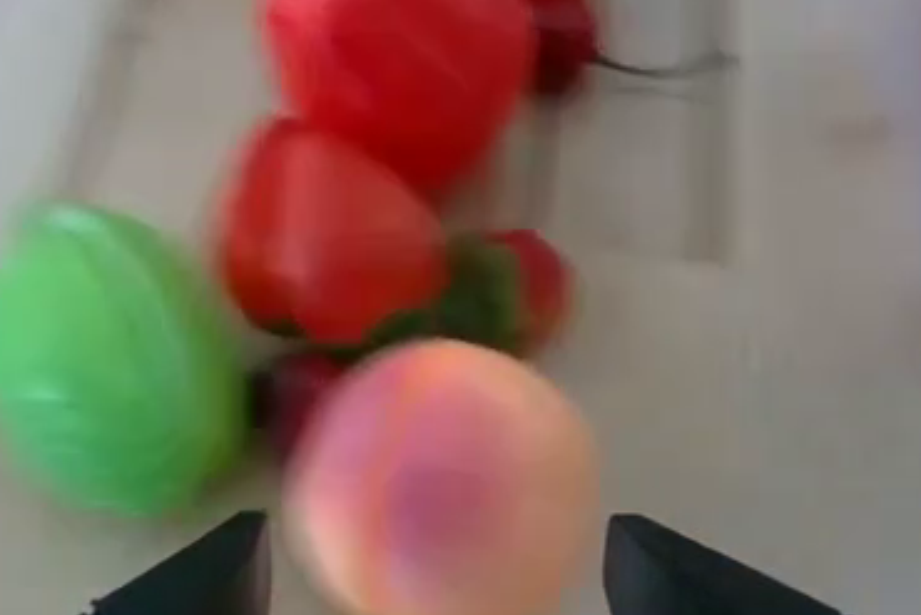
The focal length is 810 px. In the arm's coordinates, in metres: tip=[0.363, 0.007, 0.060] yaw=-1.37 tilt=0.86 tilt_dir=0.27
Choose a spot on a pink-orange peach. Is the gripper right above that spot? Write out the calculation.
Pink-orange peach: pixel (441, 521)
Spot straight below the gripper: (443, 596)
Error right in the picture ≈ 0.001 m
Error up in the picture ≈ 0.010 m
Picture right, in the arm's axes = (cos(yaw), sin(yaw)) = (cos(-1.37), sin(-1.37)) = (0.199, -0.980)
Picture up, in the arm's axes = (-sin(yaw), cos(yaw)) = (0.980, 0.199)
Move = error right · picture right + error up · picture up = 0.001 · (0.199, -0.980) + 0.010 · (0.980, 0.199) = (0.010, 0.001) m
Goal = tip + move = (0.363, 0.007) + (0.010, 0.001) = (0.373, 0.008) m
Length of the move = √(0.010² + 0.001²) = 0.010 m
Lined up (within 0.02 m)? 0.010 < 0.02, so yes
